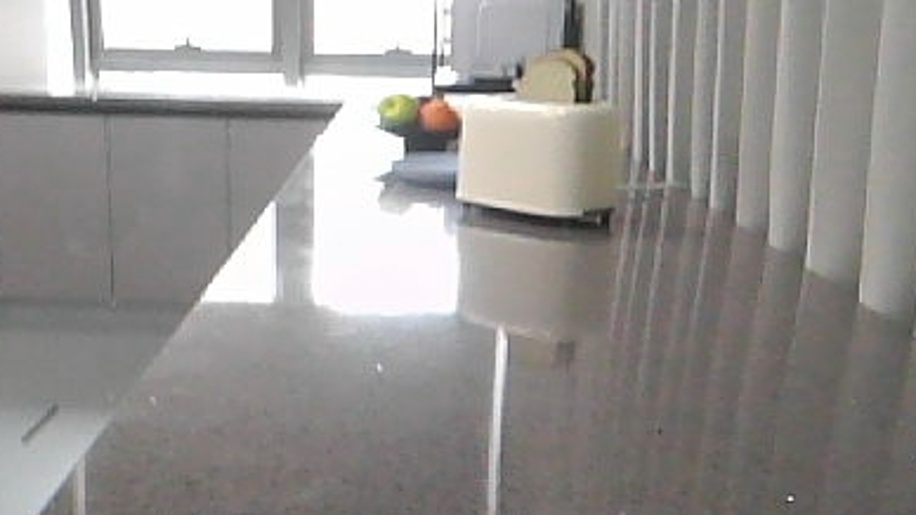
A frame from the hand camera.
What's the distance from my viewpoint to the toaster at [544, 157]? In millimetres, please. 1563
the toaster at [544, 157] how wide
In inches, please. 5.9
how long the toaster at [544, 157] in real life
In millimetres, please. 232
